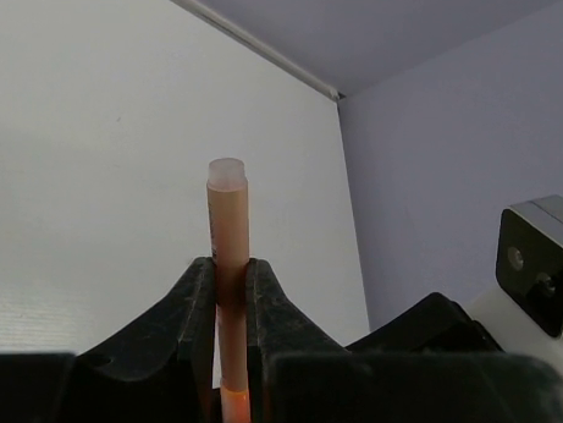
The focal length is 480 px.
The distance between the lens and the orange pen @ x=228, y=215 is 13.1 cm.
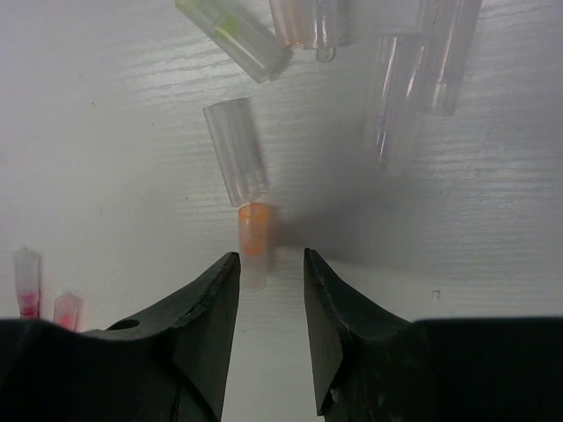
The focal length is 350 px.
The distance between the lens and the surface at x=240, y=400 is 21.6 cm.
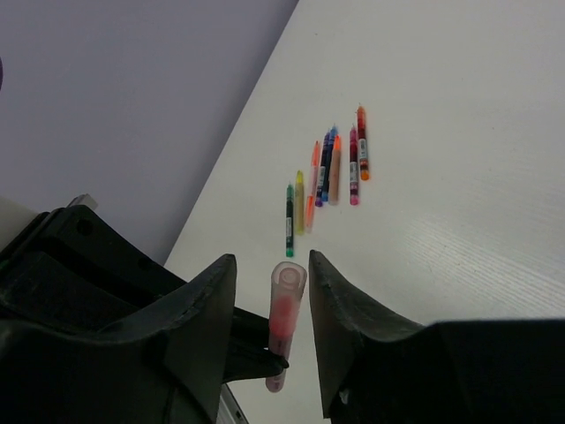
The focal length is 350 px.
The distance between the lens and the white worktop @ x=459, y=132 is 36.3 cm.
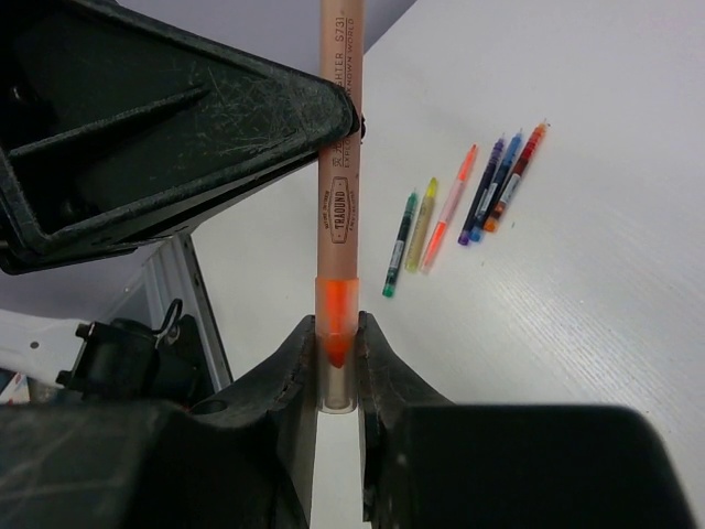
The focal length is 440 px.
The distance between the lens and the surface at x=280, y=144 is 10.7 cm.
